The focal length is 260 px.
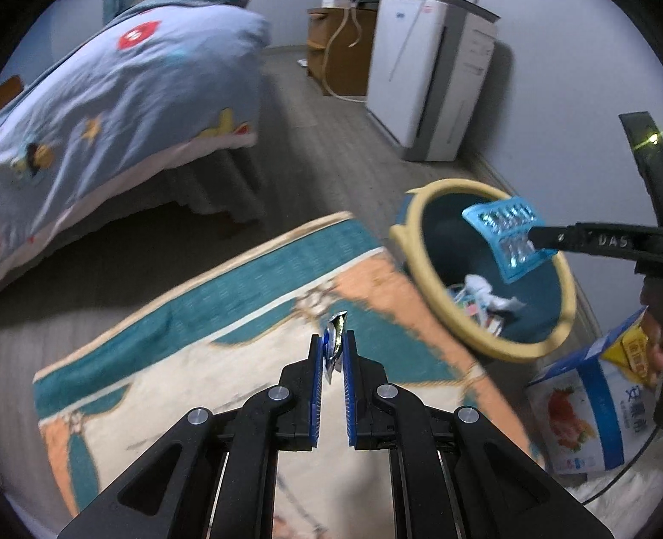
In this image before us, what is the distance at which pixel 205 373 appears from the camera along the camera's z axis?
203mm

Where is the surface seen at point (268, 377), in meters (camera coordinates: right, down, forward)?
(-0.054, 0.092, 0.207)

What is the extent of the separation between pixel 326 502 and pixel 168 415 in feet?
0.51

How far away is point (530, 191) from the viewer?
60.6 centimetres

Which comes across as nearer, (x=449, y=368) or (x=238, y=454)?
(x=238, y=454)

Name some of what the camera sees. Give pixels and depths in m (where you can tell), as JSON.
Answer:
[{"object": "blister pack", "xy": [504, 238], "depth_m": 0.170}, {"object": "small crumpled foil wrapper", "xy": [335, 337]}, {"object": "blue quilt", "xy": [120, 106]}, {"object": "white appliance", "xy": [423, 76], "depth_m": 0.559}, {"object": "bin", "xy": [420, 250], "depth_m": 0.250}, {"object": "patterned rug", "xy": [256, 362], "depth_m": 0.214}]

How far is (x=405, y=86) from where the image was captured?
647 mm

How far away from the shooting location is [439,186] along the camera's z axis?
1.030 ft

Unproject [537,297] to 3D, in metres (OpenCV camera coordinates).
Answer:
(0.312, 0.040, 0.307)

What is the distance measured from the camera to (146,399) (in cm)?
18.1

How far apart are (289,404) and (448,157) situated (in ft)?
3.23

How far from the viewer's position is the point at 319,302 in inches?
9.76

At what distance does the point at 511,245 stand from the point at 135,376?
0.35 m

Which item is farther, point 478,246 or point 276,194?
point 276,194

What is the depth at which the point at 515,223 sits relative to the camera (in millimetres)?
180

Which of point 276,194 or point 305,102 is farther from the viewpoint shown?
point 305,102

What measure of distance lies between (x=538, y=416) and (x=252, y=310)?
59.8 centimetres

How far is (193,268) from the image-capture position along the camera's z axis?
0.53 meters
